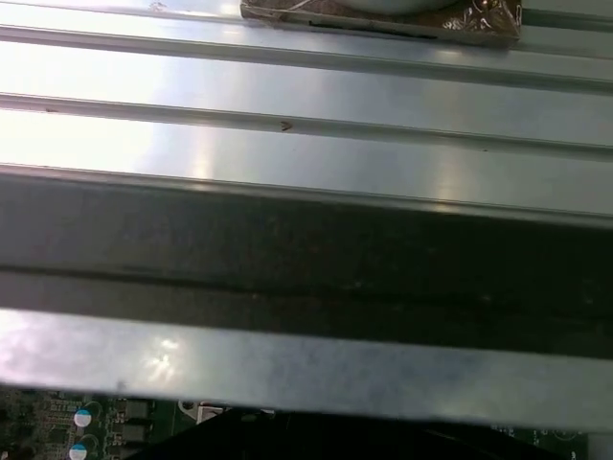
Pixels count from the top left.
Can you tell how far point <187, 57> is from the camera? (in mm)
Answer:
218 mm
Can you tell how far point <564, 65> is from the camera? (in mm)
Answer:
219 mm
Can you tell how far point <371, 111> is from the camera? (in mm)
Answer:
216 mm
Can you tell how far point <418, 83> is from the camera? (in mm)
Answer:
218 mm
